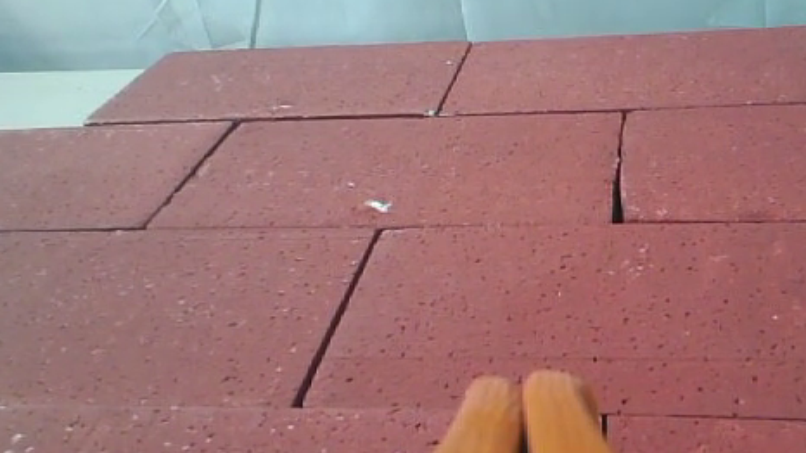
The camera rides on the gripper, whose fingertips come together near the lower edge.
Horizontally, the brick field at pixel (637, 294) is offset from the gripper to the right.
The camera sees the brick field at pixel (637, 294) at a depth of 34.7 centimeters.
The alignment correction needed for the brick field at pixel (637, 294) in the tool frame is 4.7 centimeters to the right and 8.0 centimeters down.
